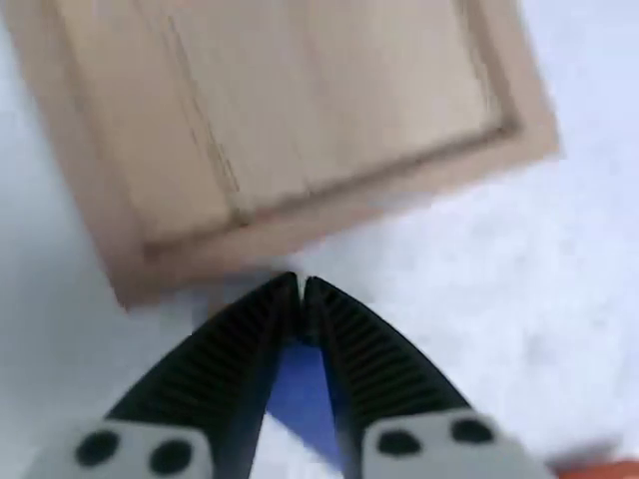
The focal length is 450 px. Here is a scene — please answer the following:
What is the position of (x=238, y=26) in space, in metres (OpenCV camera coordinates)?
(-0.024, -0.055, 0.116)

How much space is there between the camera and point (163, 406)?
0.269 feet

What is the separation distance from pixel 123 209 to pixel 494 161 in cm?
9.9

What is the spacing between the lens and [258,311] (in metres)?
0.11

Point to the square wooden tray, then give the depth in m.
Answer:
(349, 205), 0.120 m

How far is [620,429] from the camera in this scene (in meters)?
0.13

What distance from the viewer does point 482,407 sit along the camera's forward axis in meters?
0.13

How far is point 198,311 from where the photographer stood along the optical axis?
0.389 ft

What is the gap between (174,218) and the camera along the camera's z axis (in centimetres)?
11.6

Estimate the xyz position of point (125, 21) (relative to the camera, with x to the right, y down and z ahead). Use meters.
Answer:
(-0.051, -0.054, 0.113)

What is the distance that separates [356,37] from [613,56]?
75 mm

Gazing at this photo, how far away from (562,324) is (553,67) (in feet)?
0.24

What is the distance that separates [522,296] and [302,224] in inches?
2.59

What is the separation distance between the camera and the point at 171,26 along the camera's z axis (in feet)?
0.37

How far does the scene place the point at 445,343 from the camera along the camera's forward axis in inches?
4.97
